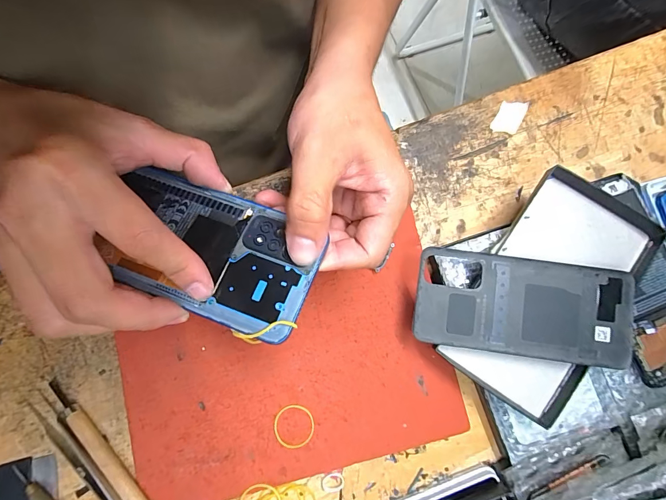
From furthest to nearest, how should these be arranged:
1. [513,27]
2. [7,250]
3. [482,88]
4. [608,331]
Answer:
1. [482,88]
2. [513,27]
3. [608,331]
4. [7,250]

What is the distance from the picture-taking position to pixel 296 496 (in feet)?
0.898

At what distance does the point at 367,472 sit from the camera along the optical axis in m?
0.280

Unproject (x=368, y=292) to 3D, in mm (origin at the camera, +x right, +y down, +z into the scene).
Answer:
(29, 35, 297)

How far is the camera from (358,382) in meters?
0.286

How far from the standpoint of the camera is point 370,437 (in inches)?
11.09

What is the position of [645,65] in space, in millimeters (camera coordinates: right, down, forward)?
(302, -179, 353)

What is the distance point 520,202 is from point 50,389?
16.10 inches

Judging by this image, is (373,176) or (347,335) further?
(347,335)

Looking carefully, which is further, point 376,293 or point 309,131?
point 376,293

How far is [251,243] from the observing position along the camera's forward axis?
210 millimetres

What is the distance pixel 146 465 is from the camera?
0.867 ft

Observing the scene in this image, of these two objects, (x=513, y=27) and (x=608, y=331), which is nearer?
(x=608, y=331)

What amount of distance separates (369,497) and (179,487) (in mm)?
141

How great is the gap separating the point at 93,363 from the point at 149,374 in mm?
46

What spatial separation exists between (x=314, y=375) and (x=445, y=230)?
163mm

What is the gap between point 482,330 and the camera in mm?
266

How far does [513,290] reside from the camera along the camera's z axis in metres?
0.270

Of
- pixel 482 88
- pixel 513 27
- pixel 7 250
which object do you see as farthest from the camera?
pixel 482 88

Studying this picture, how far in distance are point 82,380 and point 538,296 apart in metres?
0.347

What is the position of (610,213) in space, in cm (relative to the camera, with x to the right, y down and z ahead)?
(21.6, -2.8, 28.4)

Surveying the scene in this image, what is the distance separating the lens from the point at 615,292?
0.878 ft

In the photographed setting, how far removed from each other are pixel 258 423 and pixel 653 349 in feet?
0.991
